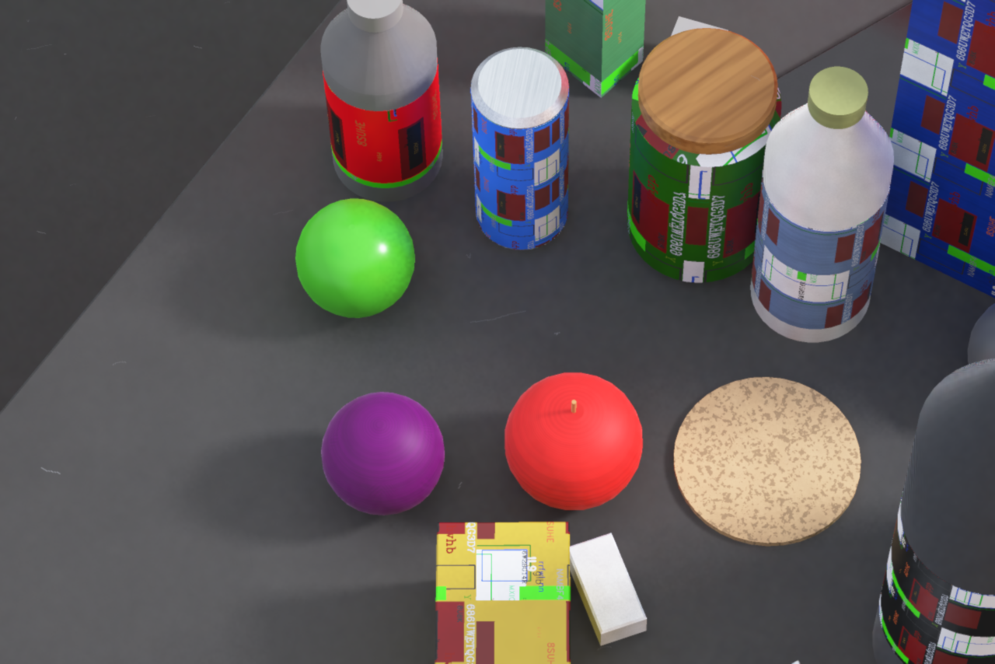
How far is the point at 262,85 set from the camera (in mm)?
2580

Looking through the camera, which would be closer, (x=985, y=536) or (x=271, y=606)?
(x=985, y=536)

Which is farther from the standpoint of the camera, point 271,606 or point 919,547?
point 271,606

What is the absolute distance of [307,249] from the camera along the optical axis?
5.633 ft

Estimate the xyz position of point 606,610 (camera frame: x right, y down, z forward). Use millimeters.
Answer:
(58, 148, 1646)

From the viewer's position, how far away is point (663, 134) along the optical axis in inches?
64.88

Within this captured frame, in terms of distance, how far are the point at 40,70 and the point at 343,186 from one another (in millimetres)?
854

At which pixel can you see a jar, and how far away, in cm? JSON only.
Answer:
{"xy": [699, 153], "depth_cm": 164.8}

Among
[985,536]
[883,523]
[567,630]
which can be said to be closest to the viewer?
[985,536]

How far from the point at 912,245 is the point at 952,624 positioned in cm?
29.8

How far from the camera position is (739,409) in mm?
1720

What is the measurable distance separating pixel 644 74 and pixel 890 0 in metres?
0.263

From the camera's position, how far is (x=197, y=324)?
1.757 meters

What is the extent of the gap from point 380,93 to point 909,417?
13.51 inches

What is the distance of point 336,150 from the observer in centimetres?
177.8

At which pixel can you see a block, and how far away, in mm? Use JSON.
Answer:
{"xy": [606, 589], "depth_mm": 1652}

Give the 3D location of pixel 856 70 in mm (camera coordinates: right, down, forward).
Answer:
(211, -154, 1826)

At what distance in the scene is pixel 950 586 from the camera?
1501 mm

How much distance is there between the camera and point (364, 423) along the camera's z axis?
1.649m
